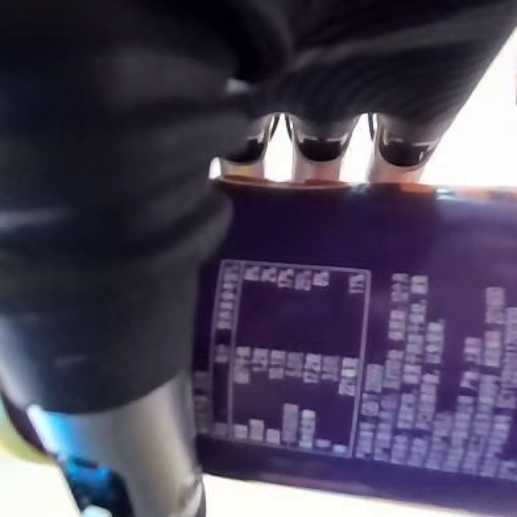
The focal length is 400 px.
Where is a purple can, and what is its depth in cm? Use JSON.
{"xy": [451, 348], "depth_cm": 7.5}
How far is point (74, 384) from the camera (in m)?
0.061
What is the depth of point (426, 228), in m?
0.083
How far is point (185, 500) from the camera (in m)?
0.080
